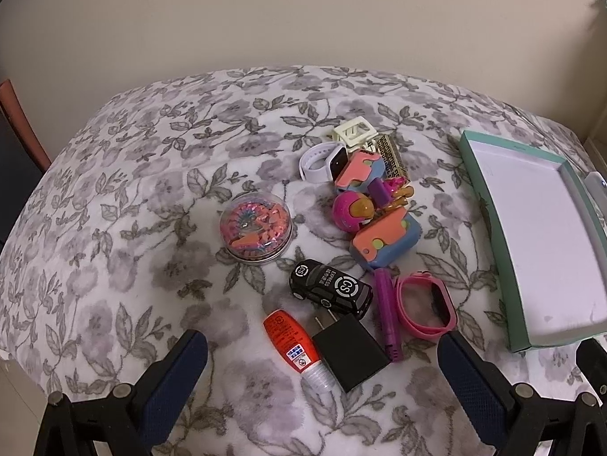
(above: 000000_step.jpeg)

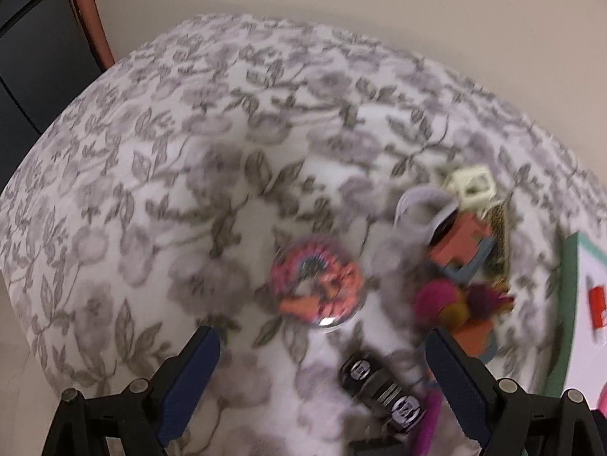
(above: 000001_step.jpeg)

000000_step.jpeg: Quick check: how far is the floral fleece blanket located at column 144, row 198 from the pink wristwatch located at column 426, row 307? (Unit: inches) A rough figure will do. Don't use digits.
Fourteen inches.

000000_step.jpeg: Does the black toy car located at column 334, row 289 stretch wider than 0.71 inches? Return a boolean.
True

